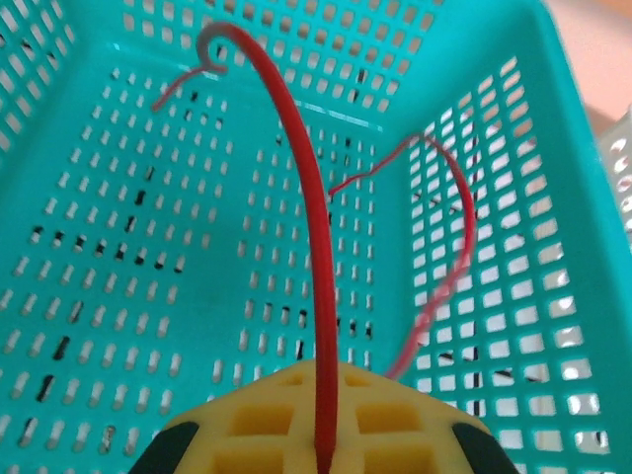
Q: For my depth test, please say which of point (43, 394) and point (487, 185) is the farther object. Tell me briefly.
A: Point (487, 185) lies farther out.
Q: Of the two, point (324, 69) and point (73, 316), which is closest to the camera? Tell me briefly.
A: It looks like point (73, 316) is nearer.
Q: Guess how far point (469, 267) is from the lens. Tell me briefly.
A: Point (469, 267) sits about 17.8 centimetres away.
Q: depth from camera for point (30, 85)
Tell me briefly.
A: Approximately 18.5 centimetres.
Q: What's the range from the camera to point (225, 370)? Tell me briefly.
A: Close to 17.2 centimetres.
